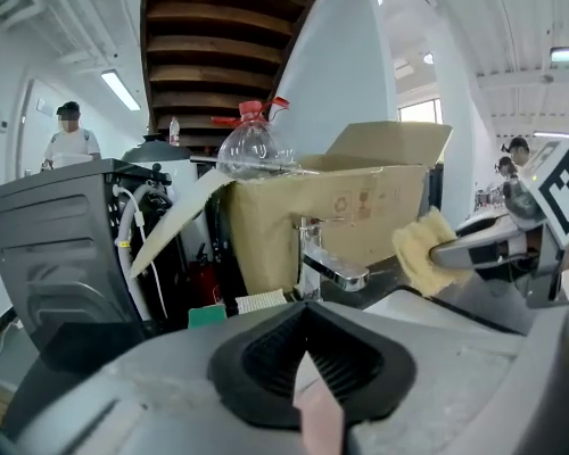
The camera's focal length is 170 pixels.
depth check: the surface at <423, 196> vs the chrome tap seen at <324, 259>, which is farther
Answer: the surface at <423, 196>
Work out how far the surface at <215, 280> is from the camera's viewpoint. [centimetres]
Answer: 80.5cm
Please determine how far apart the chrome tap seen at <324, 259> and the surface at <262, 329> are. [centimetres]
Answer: 17.2cm
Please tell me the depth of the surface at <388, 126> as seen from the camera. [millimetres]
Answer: 606mm
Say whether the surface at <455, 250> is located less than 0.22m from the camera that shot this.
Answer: yes
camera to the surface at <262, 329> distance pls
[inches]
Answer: 2.9in
